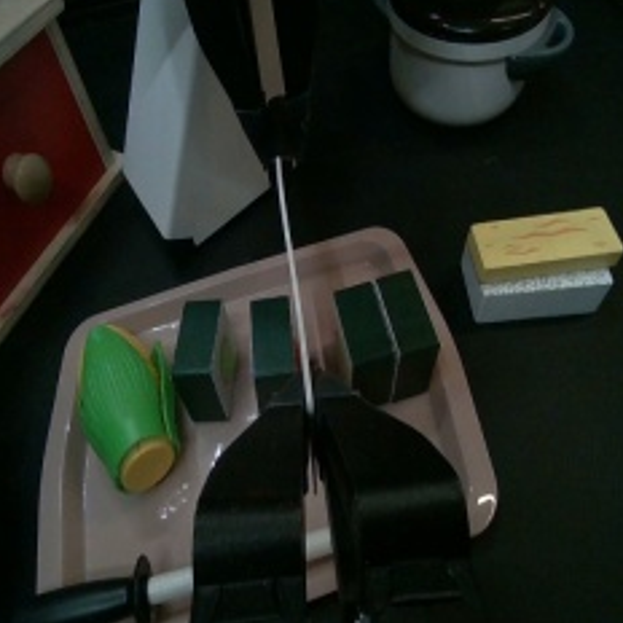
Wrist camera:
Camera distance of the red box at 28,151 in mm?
272
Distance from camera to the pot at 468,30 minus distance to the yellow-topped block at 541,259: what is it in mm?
56
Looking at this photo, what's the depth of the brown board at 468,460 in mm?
204
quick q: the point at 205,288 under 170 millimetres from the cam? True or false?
false
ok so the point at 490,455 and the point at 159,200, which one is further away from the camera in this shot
point at 159,200
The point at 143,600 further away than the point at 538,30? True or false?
false
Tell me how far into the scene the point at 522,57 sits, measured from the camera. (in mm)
289
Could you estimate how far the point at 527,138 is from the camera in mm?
323
